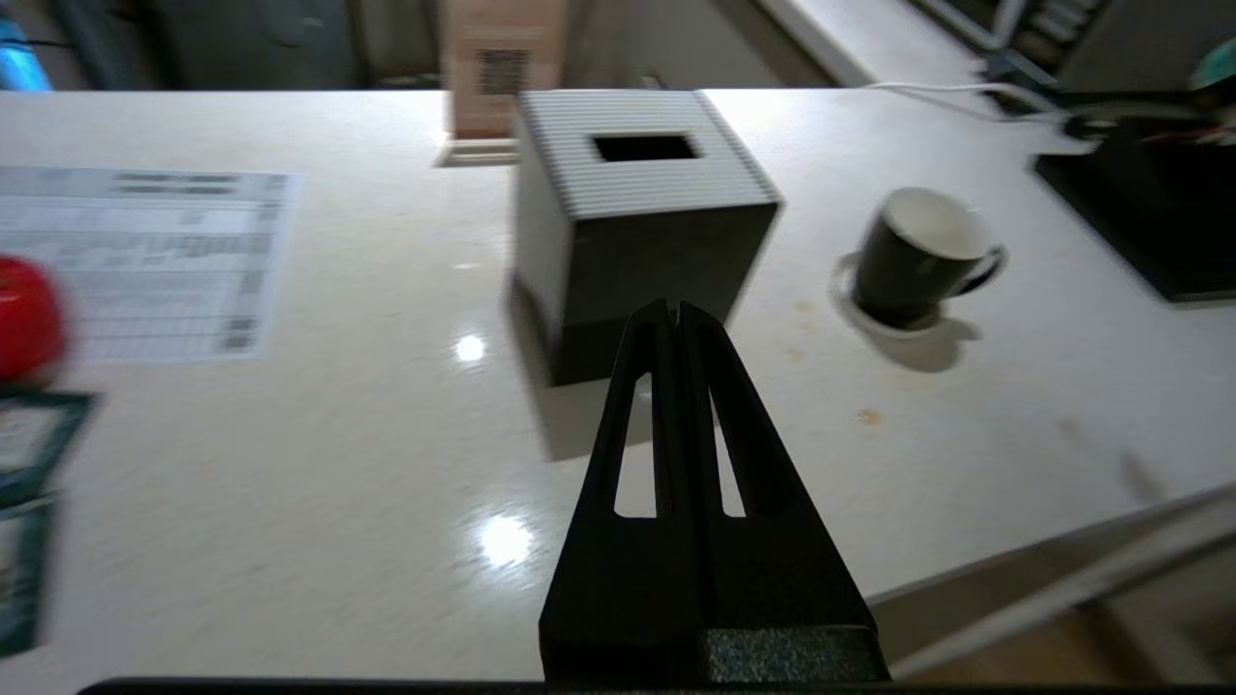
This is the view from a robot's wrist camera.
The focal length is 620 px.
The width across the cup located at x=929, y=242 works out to 12.1cm.
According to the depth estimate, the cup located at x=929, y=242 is 48.9cm from the camera.
